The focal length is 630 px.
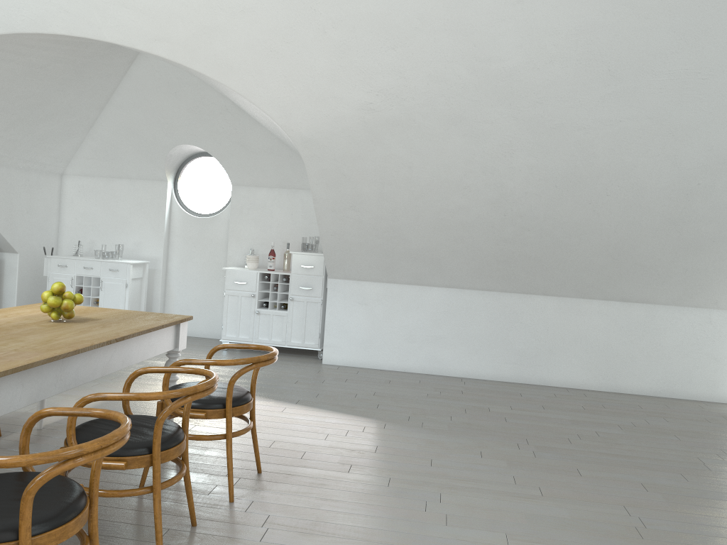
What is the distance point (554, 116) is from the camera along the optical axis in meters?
4.46

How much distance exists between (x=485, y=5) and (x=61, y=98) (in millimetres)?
4507

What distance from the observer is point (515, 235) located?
5.62m

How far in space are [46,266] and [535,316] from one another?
5459 millimetres

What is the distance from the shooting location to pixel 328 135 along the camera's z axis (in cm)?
492

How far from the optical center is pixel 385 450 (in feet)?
13.4

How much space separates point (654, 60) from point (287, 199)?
14.5 ft

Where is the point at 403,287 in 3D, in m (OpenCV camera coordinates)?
(0.42, 0.35, 6.53)

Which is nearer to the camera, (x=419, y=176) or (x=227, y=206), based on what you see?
(x=419, y=176)

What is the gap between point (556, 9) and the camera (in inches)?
149

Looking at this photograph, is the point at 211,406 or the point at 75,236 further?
the point at 75,236

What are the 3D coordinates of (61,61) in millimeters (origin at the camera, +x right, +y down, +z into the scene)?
(-2697, -1717, 5619)

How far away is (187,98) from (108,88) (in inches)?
32.0

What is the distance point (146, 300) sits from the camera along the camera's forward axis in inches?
302

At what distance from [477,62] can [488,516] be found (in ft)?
9.15

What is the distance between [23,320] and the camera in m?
3.33

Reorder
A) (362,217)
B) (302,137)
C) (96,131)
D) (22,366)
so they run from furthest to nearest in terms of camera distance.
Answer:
(96,131) → (362,217) → (302,137) → (22,366)

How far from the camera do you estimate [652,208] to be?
5095 millimetres

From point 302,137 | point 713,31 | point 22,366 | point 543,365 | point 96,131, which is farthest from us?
point 96,131

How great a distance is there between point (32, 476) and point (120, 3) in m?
3.22

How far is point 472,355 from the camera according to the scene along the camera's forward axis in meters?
6.45

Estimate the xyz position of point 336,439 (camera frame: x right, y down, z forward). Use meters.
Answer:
(-0.18, 1.25, 4.21)

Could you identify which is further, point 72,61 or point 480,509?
point 72,61
